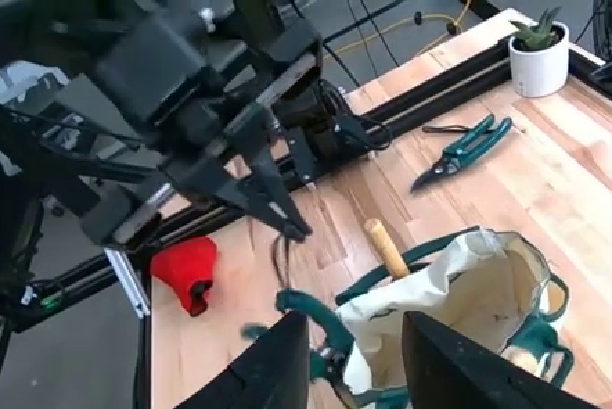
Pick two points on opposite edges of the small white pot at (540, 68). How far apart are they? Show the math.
Real size ≈ 7.6 cm
Opposite edges: (510, 59), (568, 59)
Apparent size = 568 - 510 = 58 px
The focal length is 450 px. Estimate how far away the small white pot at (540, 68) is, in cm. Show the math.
Depth = focal length × real size / apparent size = 450 × 7.6 / 58 = 59.0 cm
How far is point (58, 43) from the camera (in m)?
0.236
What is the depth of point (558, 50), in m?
0.598
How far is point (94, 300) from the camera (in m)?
2.191
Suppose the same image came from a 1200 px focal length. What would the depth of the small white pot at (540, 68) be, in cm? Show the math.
Depth = focal length × real size / apparent size = 1200 × 7.6 / 58 = 157.2 cm
